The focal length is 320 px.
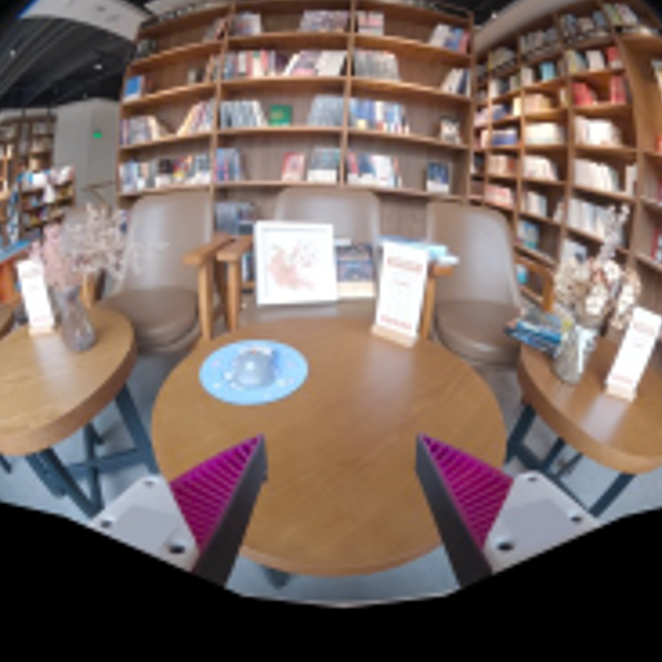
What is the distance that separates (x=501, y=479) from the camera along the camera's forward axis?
0.323ft

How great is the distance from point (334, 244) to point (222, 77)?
5.081ft

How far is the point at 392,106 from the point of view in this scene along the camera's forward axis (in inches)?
64.29

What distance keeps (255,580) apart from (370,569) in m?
0.569

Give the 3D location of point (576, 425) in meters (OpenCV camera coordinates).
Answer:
(0.462, 0.185, 0.442)

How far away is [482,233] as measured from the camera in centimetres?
124.4

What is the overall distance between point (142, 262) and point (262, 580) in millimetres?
1276

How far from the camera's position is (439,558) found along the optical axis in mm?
673

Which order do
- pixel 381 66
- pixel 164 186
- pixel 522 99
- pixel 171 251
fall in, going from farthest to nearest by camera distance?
pixel 522 99 > pixel 164 186 > pixel 381 66 > pixel 171 251

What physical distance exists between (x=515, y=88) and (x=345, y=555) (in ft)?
12.948

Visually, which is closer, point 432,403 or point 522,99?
point 432,403

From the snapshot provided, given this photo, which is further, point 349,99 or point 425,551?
point 349,99

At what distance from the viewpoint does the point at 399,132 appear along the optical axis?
172.5 centimetres

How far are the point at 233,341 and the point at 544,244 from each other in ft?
10.298

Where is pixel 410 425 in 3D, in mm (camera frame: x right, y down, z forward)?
(123, 148, 471)

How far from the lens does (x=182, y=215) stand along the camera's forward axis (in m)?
1.187

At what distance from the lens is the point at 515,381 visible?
1.530 metres

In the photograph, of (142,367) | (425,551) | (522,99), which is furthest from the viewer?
(522,99)

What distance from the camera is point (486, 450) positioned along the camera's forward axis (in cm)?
41.6

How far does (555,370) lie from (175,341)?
108.2cm

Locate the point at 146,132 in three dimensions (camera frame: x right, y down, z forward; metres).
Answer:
(-1.363, -1.418, 1.642)

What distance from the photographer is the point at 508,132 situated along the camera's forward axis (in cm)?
253.4

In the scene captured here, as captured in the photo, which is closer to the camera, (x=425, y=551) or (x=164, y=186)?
(x=425, y=551)
